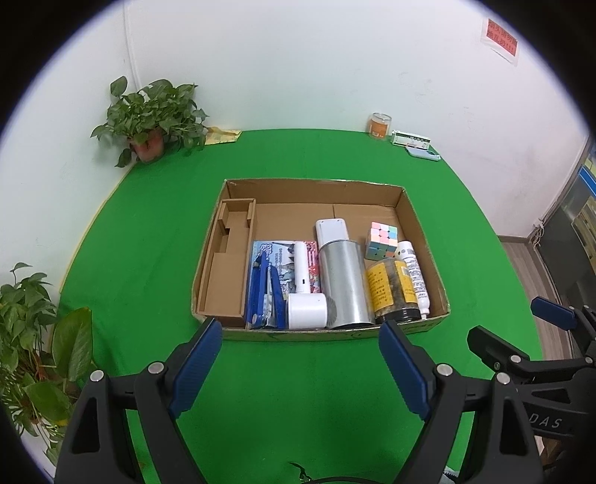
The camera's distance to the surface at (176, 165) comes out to 0.686 metres.
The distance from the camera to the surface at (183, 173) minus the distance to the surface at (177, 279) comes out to 0.223 metres.
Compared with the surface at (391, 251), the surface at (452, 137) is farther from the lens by 0.383 metres.
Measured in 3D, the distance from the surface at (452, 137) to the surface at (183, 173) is 1.162 metres.
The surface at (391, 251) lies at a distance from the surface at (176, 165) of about 0.739 metres.
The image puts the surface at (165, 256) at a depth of 0.463 metres.
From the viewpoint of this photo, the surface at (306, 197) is 0.536 metres away.
